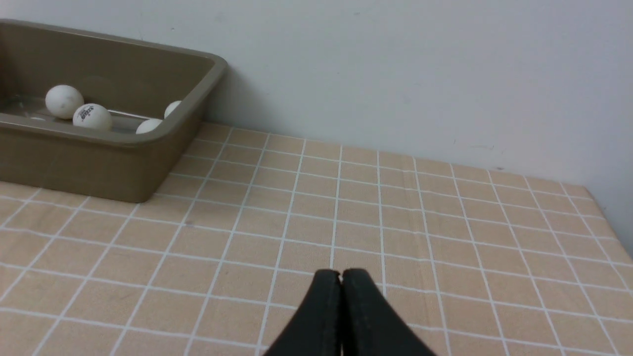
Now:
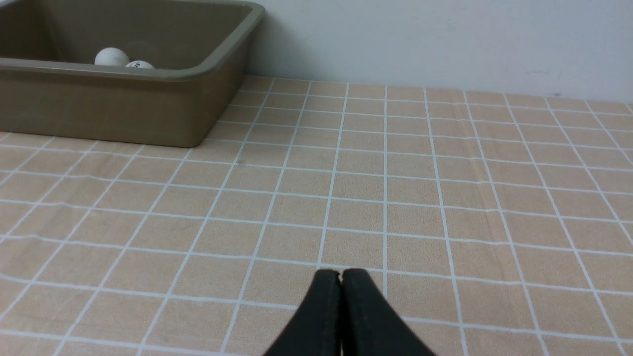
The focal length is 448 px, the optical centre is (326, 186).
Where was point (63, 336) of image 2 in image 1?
out of view
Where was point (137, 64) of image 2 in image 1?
[90, 108]
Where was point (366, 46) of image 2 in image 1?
[325, 107]
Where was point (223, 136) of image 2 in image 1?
[174, 190]
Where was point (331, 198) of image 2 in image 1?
[278, 269]
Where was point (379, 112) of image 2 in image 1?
[332, 174]
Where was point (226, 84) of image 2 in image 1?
[182, 137]
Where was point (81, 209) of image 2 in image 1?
[15, 269]
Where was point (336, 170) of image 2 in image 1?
[285, 237]
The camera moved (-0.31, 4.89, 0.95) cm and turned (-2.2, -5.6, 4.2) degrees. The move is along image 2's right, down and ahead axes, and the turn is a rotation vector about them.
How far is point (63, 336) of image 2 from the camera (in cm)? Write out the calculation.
Same point in image 1: out of view, so can't triangulate
Estimated depth: about 27.0 cm
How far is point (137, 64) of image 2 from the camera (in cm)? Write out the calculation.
Same point in image 1: (90, 108)
Lens distortion: small
Without the rotation = (90, 108) rotated by (2.2, 5.6, -4.2) degrees = (137, 109)
Shift in y = 109 - 64 = 45 px
Pixels from centre = 109 - 186 = -77 px
Depth = (focal length * move down - pixels from centre * move ahead) / shift = (448 * 4.89 - (-77) * 0.95) / 45 = (2190.72 - (-73.15)) / 45 = 2263.87 / 45 = 50.3 cm
